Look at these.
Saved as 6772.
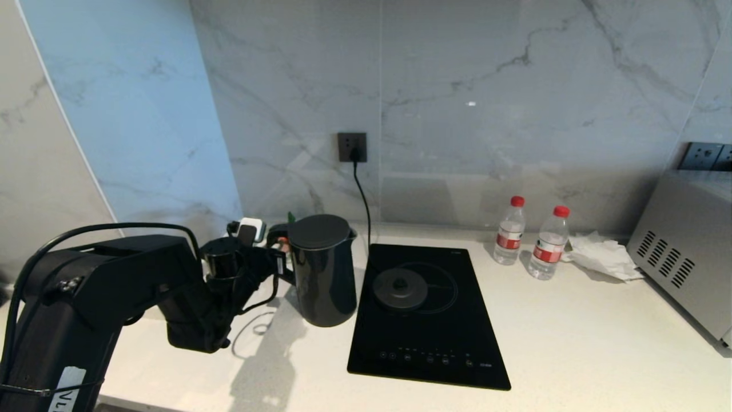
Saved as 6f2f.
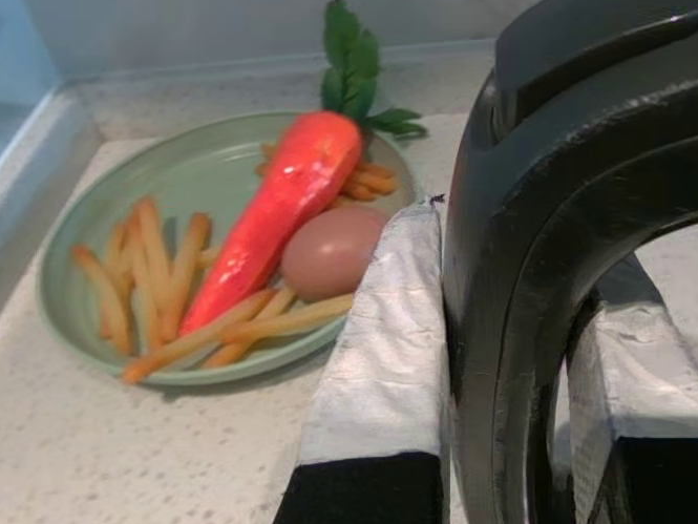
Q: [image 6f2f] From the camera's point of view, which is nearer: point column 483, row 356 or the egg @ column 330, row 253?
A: point column 483, row 356
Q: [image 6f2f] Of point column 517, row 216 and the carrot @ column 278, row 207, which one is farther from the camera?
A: carrot @ column 278, row 207
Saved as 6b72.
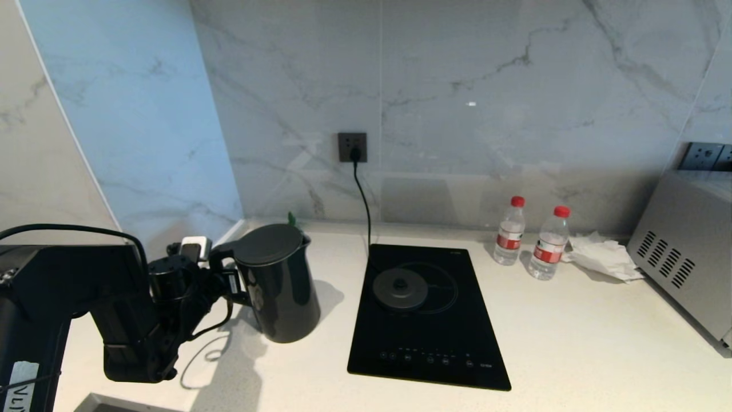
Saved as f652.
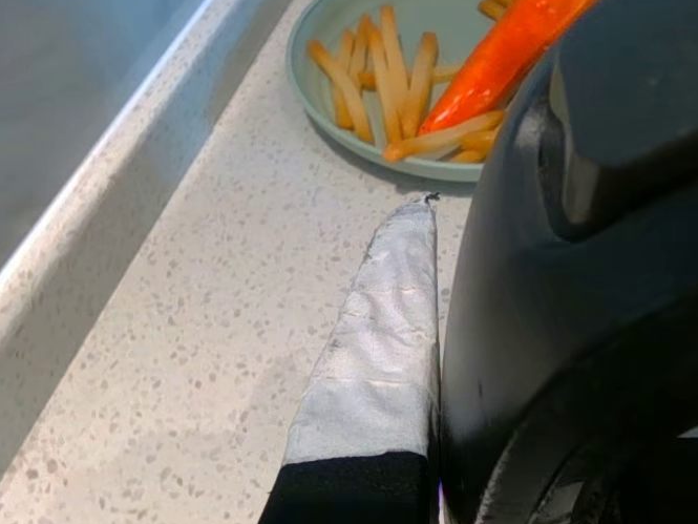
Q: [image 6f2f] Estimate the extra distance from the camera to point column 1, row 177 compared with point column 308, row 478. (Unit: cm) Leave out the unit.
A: 33.6
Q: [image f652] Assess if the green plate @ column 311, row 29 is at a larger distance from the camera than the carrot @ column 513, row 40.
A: yes
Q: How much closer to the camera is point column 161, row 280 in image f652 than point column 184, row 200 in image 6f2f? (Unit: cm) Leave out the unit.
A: 9.9
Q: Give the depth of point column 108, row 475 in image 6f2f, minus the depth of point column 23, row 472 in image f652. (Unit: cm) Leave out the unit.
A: 4.0
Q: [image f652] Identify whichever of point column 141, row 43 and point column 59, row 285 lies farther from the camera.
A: point column 141, row 43
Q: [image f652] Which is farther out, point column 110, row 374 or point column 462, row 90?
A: point column 462, row 90
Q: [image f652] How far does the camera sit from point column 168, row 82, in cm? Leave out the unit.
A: 34.4
